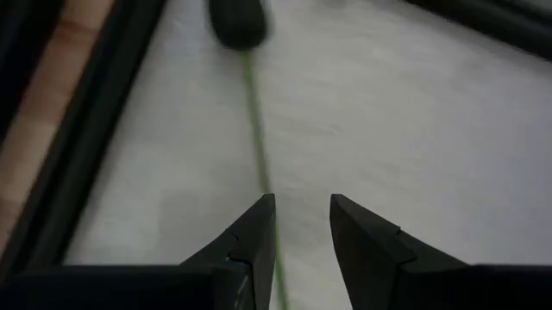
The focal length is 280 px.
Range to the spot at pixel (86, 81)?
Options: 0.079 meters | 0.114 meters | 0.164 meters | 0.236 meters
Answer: 0.164 meters
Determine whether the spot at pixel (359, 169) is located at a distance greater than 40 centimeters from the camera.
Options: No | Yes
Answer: No
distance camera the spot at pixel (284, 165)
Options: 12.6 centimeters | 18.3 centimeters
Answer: 18.3 centimeters
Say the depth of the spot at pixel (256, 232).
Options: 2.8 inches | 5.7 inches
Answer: 2.8 inches
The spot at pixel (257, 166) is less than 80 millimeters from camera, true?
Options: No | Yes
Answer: No
